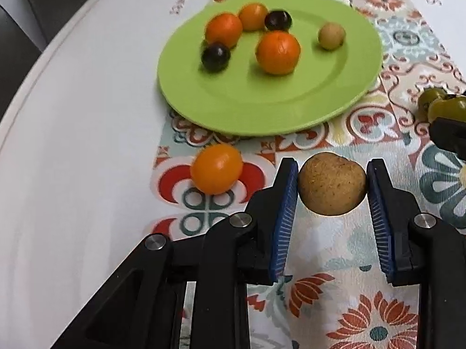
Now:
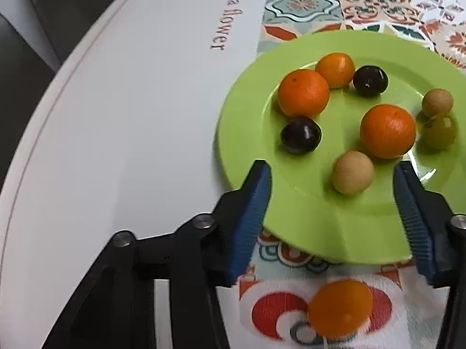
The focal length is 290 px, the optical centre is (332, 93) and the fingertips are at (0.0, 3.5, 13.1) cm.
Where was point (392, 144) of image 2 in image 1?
[277, 61]
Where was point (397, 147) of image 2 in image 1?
[281, 63]
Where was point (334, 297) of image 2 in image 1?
[209, 153]
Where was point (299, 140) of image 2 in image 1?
[213, 58]
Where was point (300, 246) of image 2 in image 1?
[200, 123]
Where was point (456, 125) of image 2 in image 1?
[347, 53]
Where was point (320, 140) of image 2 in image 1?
[230, 61]
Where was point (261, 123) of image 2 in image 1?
[193, 57]
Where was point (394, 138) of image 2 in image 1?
[280, 56]
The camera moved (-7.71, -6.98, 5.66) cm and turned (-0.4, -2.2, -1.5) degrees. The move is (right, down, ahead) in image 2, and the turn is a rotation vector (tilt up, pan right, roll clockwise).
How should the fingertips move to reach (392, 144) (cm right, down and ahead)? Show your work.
Same point in image 1: (277, 61)
Lens distortion: small
Corrected for the turn = (277, 61) rotated by (0.4, 2.2, 1.5) degrees = (289, 58)
Parallax in x = 289 - 392 = -103 px
Pixels from centre = 289 - 332 = -43 px
Depth = (focal length · move right - pixels from centre · move ahead) / parallax = (290 · (-7.71) - (-43) · 5.66) / (-103) = (-2235.9 - (-243.38)) / (-103) = -1992.52 / (-103) = 19.3 cm
Right of the camera ≈ 4.2 cm
Down from the camera ≈ 3.5 cm
From the fingertips = (right, down, depth) - fingertips = (4.2, 3.5, 19.3) - (0.0, 3.5, 13.1) = (4.2, 0.0, 6.2) cm
Is that point where the fingertips would close? no
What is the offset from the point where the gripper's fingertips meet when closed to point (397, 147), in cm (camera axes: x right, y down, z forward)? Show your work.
Same point in image 1: (281, 63)
Lens distortion: small
Corrected for the turn = (281, 63) rotated by (0.4, 2.2, 1.5) degrees = (293, 60)
Parallax in x = 293 - 397 = -104 px
Pixels from centre = 293 - 332 = -39 px
Depth = (focal length · move right - pixels from centre · move ahead) / parallax = (290 · (-7.71) - (-39) · 5.66) / (-104) = (-2235.9 - (-220.74)) / (-104) = -2015.16 / (-104) = 19.4 cm
Right of the camera ≈ 4.5 cm
Down from the camera ≈ 3.7 cm
From the fingertips = (right, down, depth) - fingertips = (4.5, 3.7, 19.4) - (0.0, 3.5, 13.1) = (4.5, 0.2, 6.3) cm
Is that point where the fingertips would close? no
